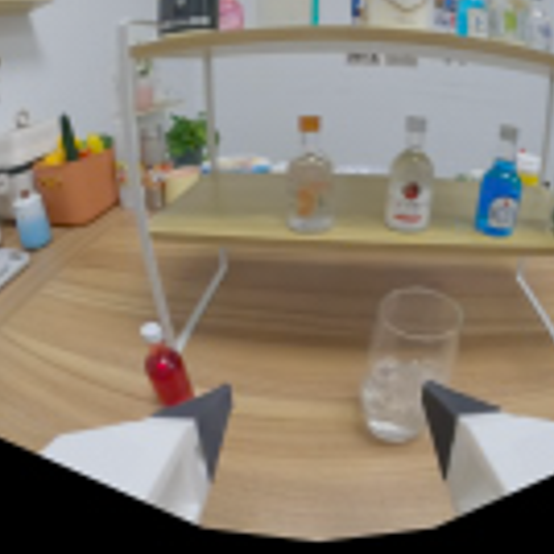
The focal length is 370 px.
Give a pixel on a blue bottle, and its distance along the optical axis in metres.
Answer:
(502, 196), 0.259 metres

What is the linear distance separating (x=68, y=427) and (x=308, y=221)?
1.063 feet

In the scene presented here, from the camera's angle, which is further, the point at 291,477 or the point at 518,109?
the point at 518,109

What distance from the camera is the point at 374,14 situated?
21.1 cm

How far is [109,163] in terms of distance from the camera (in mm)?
757

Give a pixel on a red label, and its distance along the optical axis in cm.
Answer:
[411,175], 27.0 cm

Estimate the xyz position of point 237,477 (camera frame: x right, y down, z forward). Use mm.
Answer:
(-38, 174, 275)

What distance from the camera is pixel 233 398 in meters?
0.354

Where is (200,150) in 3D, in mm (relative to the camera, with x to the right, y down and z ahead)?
(-337, -525, 1453)

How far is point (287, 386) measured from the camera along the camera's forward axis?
1.199 ft

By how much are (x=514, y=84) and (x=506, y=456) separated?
2.294m

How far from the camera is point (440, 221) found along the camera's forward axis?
1.038 feet

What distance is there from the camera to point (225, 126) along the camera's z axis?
2043 mm

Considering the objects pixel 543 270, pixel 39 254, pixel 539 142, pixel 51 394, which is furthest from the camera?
pixel 539 142

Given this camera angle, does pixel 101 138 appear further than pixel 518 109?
No

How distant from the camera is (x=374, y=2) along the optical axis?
0.673ft

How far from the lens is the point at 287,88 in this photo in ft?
6.103

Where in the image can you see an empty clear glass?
(407,361)

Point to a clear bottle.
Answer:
(312, 175)

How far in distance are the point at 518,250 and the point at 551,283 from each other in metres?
0.304

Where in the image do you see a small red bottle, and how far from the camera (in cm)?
[167, 370], 30.6 cm

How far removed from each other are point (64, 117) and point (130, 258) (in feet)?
1.085

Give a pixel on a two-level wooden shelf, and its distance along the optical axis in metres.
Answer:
(374, 225), 0.314 metres
